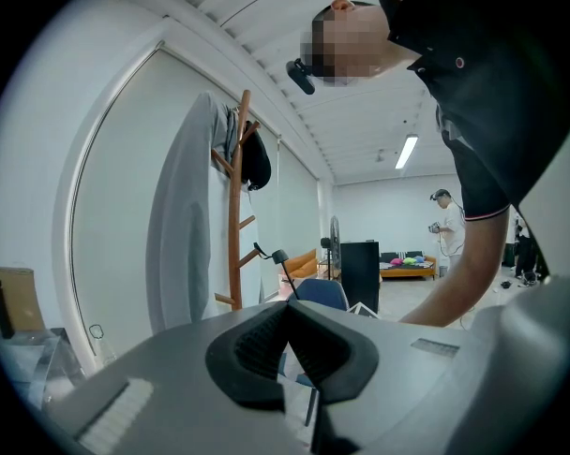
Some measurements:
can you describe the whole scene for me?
a black gripper points out over a grey surface in a white room, and someone in a dark short-sleeved shirt leans in from the right. a wooden rack with things hanging on it stands to the left. further back there's another person in light clothes, a dark cabinet-like box and a low wooden piece of furniture with colourful items on it.
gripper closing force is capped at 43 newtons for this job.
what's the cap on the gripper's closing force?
it's capped at 43 newtons.
How far does the spot at x=200, y=221 sit from the spot at x=299, y=177 in metres? Roughly is fine. Return JSON.
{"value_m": 2.5}
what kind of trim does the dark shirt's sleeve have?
the cuff has thin light and reddish stripes along its edge.
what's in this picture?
it's a fisheye view from a gripper over a grey surface, with a person in a dark shirt leaning in close and a bright white room behind them.
